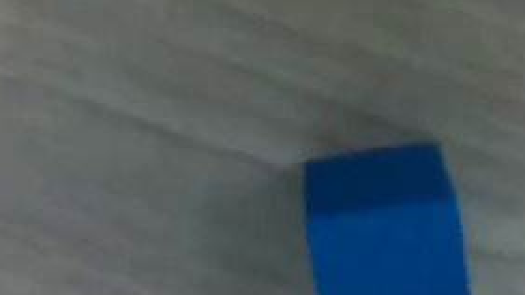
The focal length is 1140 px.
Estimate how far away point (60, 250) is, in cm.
21.6
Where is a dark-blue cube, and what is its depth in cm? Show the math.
Position in the image: (385, 218)
Edges: (311, 261), (461, 237)
Apparent size = sqrt((461 - 311)^2 + (261 - 237)^2) = 152 px
Actual size ≈ 2.5 cm
Depth = focal length * actual size / apparent size = 1140 * 2.5 / 152 = 18.8 cm
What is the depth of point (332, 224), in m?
0.187
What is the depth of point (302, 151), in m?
0.211
